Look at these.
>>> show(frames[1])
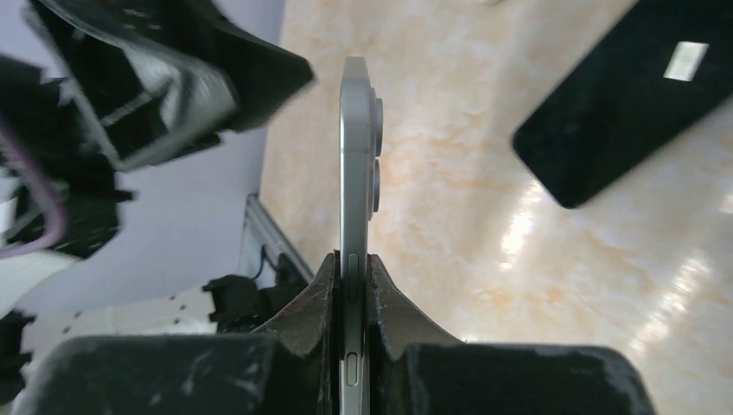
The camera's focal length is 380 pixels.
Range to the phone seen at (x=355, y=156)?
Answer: 0.097 m.
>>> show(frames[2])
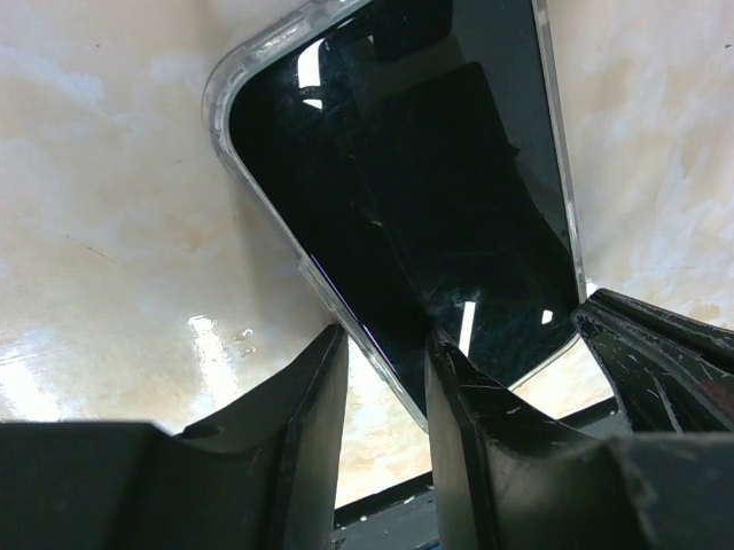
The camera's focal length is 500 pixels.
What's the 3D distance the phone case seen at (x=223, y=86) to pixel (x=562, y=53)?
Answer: 0.085 m.
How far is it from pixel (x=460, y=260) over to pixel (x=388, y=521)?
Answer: 0.155 m.
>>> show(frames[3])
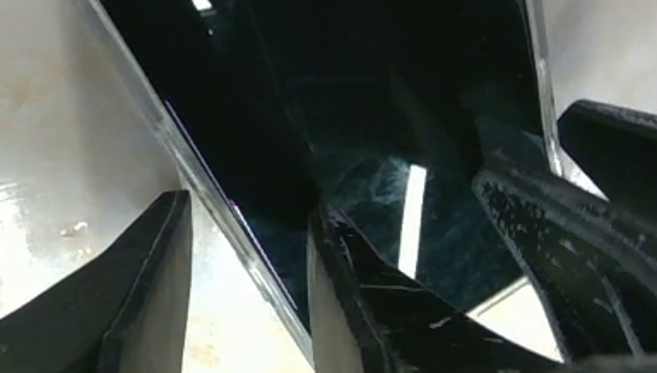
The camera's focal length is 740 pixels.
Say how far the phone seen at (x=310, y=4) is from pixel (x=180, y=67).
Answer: 0.024 m.
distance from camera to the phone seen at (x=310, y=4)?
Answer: 0.122 m.
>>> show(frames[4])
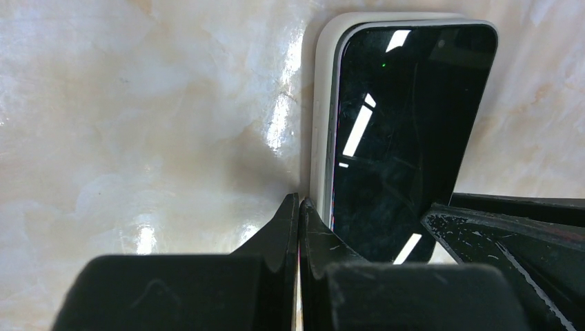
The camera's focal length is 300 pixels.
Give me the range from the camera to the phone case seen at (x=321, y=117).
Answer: 0.129 m.
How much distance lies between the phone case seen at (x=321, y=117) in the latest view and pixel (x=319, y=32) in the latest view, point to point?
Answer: 0.034 m.
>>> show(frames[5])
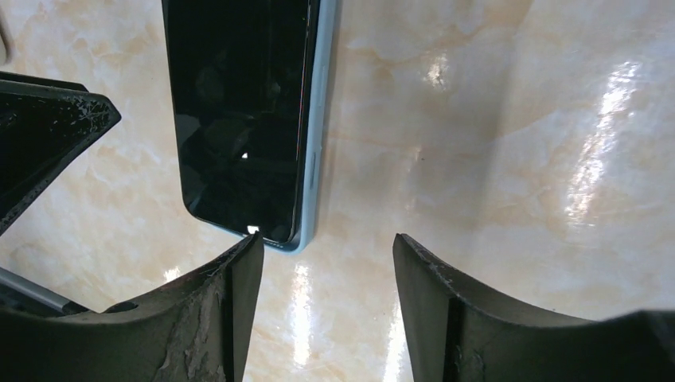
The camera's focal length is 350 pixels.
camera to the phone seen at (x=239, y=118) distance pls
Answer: 0.166 m.
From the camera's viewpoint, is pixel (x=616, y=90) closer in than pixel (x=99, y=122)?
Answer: Yes.
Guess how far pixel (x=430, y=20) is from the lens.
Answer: 0.135 m.
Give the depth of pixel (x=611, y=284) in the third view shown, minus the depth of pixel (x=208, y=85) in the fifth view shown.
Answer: -0.027 m.
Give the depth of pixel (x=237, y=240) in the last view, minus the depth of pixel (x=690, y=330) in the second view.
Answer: 0.085 m.
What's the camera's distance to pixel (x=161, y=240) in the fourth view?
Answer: 0.135 m.
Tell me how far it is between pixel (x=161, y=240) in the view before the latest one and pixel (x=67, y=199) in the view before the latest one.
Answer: 0.040 m.
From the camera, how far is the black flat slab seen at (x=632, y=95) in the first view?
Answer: 0.220 m.
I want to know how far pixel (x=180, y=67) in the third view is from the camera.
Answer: 0.117 m.
